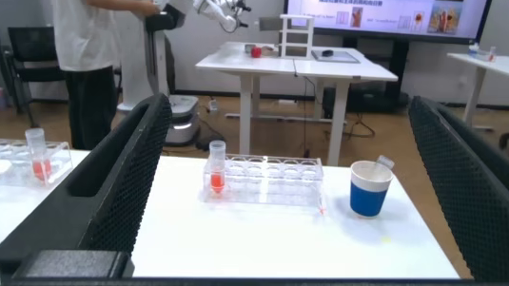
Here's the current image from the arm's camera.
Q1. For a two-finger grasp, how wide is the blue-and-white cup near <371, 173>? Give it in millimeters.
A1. Around 64 mm across.

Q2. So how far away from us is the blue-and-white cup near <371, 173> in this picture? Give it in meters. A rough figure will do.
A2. About 0.60 m from the camera.

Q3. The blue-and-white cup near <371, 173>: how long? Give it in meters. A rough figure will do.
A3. I make the blue-and-white cup near <371, 173> about 0.11 m.

